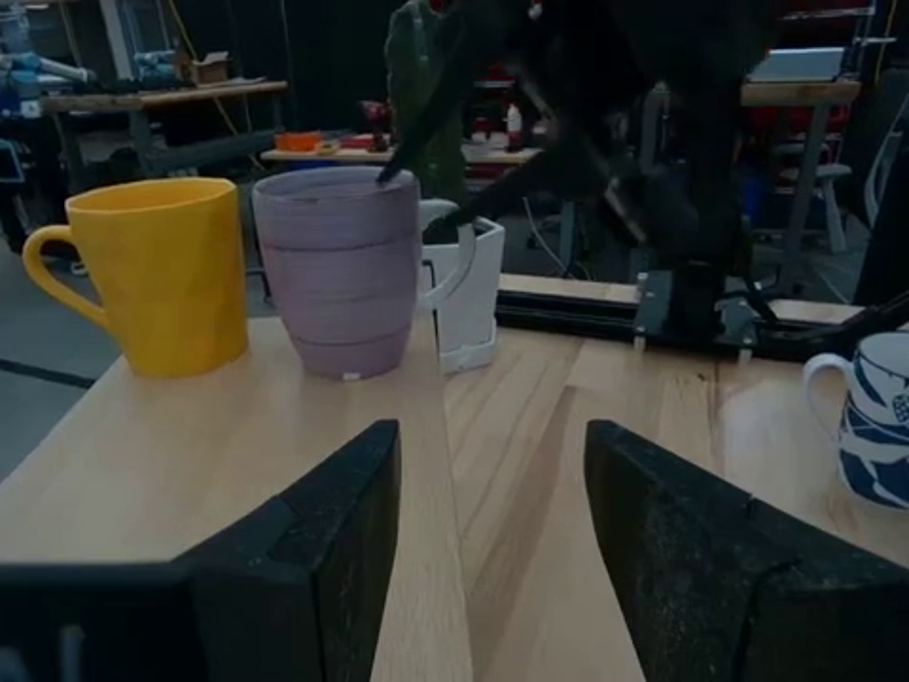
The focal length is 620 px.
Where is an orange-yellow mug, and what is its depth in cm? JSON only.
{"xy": [150, 230], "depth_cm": 30.2}
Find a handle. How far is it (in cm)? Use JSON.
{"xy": [53, 233], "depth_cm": 32.2}
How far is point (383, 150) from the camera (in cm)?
305.3
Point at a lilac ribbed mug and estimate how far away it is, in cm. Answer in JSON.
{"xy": [339, 228], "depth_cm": 28.8}
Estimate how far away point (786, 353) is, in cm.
63.0
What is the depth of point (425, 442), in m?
0.28
